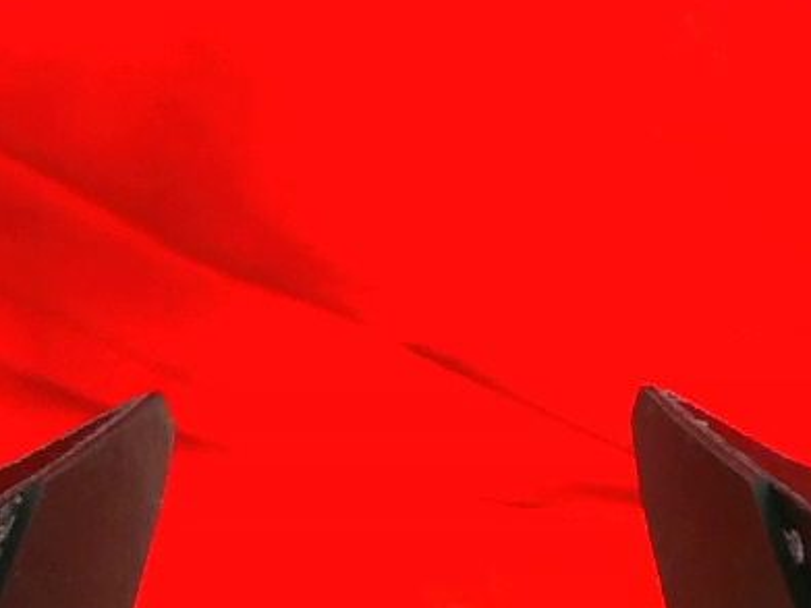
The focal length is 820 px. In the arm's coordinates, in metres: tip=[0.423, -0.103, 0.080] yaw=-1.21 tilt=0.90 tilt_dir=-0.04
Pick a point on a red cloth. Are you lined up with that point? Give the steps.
Red cloth: pixel (384, 137)
Where the gripper would land if lowered straight down: (288, 367)
Offset right in the image ≈ 0.026 m
Offset up in the image ≈ 0.058 m
Image right, in the arm's axes = (cos(yaw), sin(yaw)) = (cos(-1.21), sin(-1.21)) = (0.353, -0.936)
Image up, in the arm's axes = (-sin(yaw), cos(yaw)) = (0.936, 0.353)
Move = offset right * image right + offset up * image up = 0.026 * (0.353, -0.936) + 0.058 * (0.936, 0.353) = (0.063, -0.004) m
New position = tip + move = (0.423, -0.103) + (0.063, -0.004) = (0.486, -0.107) m
Length of the move = sqrt(0.063^2 + (-0.004)^2) = 0.063 m
Lined up (within 0.02 m)? 0.063 >= 0.02, so no
